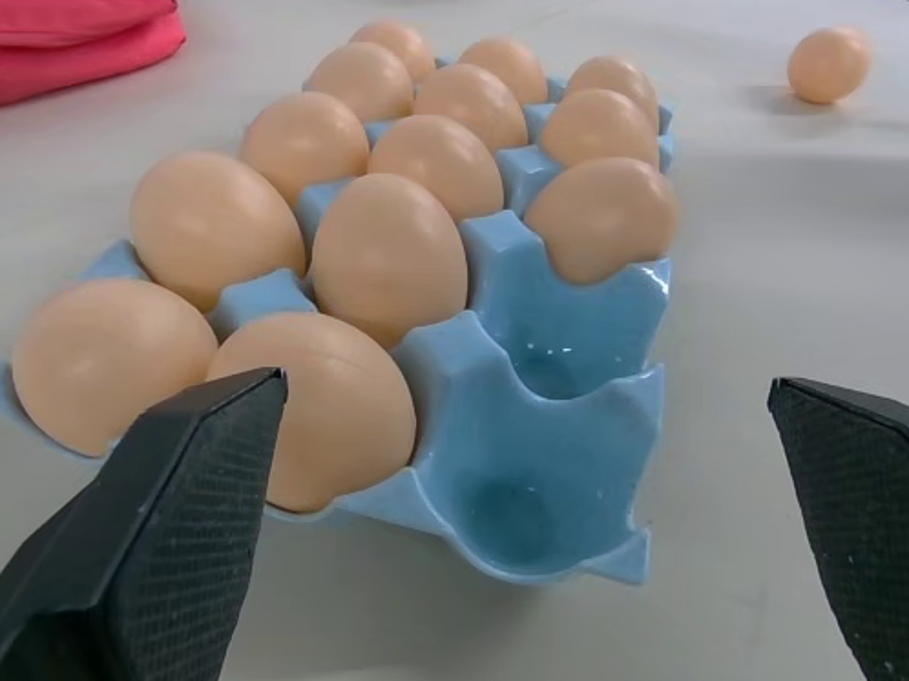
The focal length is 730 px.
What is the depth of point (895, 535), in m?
0.074
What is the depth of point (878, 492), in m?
0.077
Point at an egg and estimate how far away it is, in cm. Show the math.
Position in the image: (112, 347)
Endpoints: (27, 414), (181, 300)
Size in the image = √((181 - 27)² + (414 - 300)²) = 192 px
Real size ≈ 3.5 cm
Distance from the camera = focal length × real size / size in the image = 730 × 3.5 / 192 = 13.3 cm
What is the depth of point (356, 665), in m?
0.131
